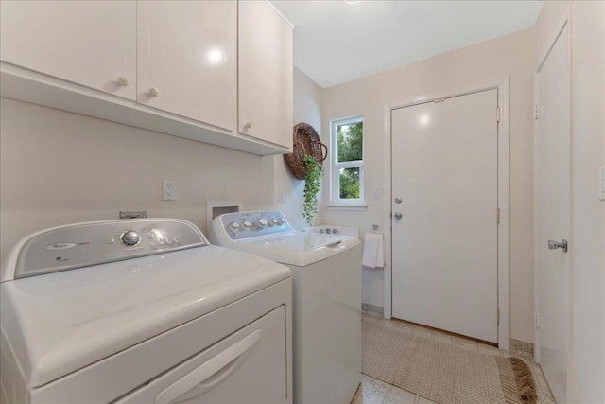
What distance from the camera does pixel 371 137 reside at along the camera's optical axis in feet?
8.26

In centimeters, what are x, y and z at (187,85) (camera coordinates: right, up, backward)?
(-51, 51, -108)

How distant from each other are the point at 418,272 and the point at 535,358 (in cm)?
90

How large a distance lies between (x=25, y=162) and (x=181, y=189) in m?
0.58

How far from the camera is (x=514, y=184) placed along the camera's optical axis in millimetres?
1884

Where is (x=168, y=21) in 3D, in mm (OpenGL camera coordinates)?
(-548, 739, -1008)

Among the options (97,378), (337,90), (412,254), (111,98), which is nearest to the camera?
(97,378)

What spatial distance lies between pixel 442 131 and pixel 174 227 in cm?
221

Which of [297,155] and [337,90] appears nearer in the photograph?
[297,155]

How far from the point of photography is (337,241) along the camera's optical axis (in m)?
1.28

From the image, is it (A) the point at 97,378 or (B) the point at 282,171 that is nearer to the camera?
(A) the point at 97,378

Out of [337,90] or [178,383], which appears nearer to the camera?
[178,383]

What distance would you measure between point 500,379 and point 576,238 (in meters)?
1.08

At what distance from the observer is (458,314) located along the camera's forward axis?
207 centimetres

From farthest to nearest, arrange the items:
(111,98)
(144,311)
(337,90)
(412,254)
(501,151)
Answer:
(337,90)
(412,254)
(501,151)
(111,98)
(144,311)

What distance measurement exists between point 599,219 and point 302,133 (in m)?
1.95

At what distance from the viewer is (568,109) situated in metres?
1.21

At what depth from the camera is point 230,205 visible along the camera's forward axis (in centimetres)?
163

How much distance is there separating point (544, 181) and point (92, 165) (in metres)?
2.52

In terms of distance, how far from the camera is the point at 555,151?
1.40m

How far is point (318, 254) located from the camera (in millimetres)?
1070

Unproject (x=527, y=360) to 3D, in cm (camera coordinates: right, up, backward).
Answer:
(163, -114, -178)

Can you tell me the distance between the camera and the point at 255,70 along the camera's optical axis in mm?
1423
